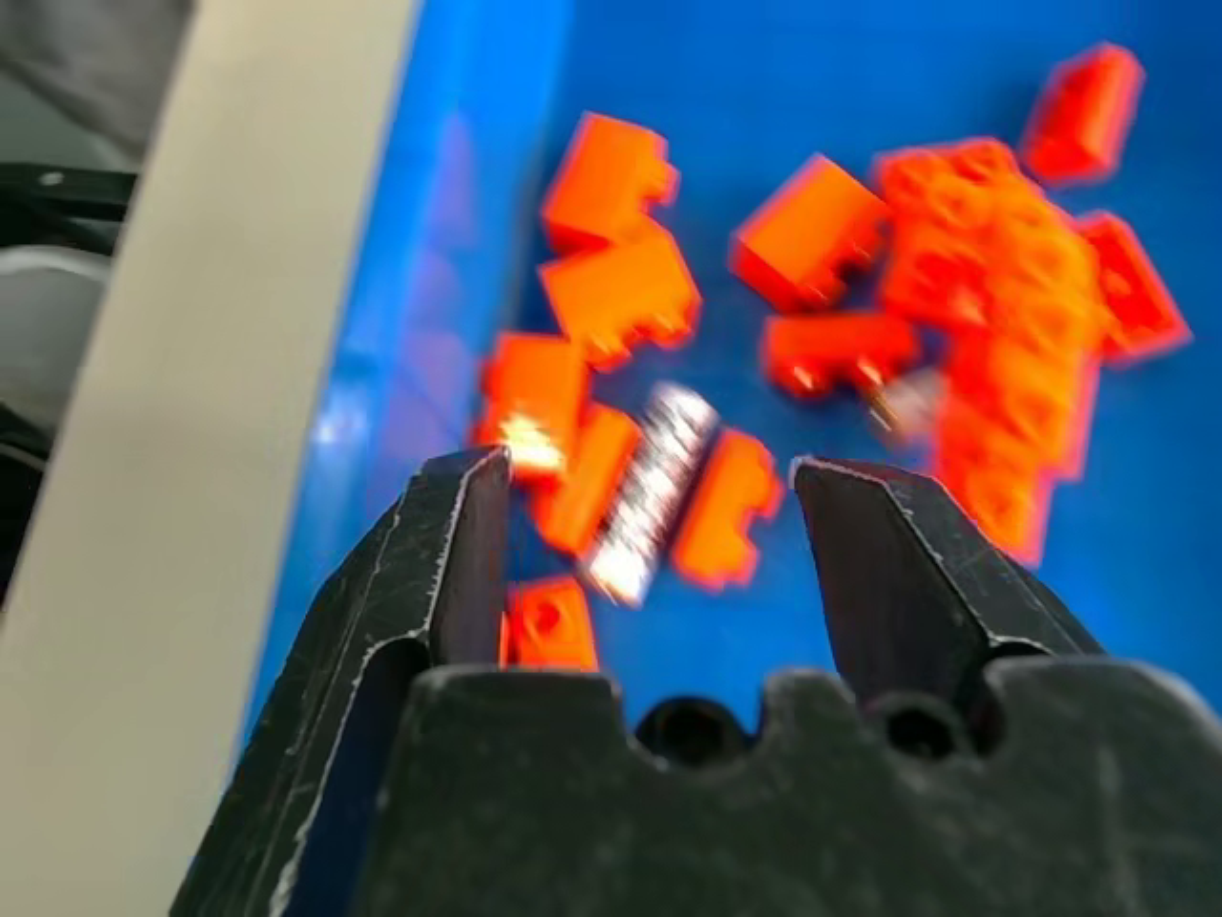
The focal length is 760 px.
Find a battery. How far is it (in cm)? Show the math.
Location: (621, 562)
Endpoints: (609, 596), (691, 392)
Size in the image = sqrt((691 - 609)^2 + (596 - 392)^2) = 220 px
Real size ≈ 4.5 cm
Distance = focal length * real size / size in the image = 760 * 4.5 / 220 = 15.5 cm
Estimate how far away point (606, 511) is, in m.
0.149
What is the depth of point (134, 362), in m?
0.179
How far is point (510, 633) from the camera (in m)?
0.143
